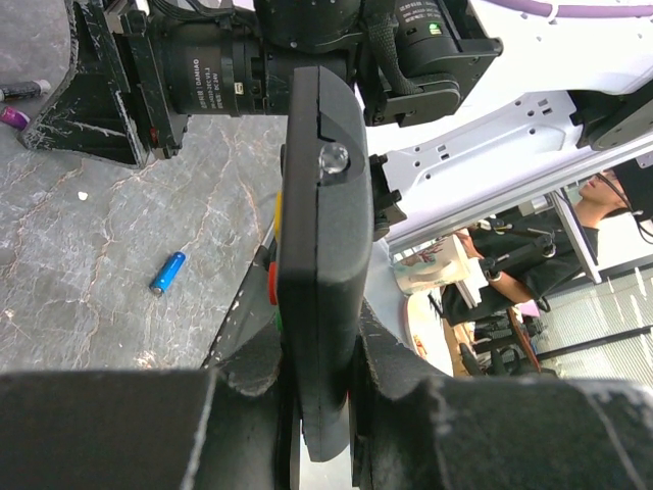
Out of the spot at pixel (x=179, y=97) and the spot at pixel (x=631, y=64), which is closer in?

The spot at pixel (x=179, y=97)

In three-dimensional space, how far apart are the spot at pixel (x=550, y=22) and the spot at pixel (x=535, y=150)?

6.1 in

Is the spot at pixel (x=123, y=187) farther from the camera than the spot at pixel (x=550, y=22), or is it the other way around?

The spot at pixel (x=123, y=187)

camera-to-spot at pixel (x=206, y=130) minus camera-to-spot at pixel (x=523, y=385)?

16.5 in

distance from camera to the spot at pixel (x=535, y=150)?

15.8 in

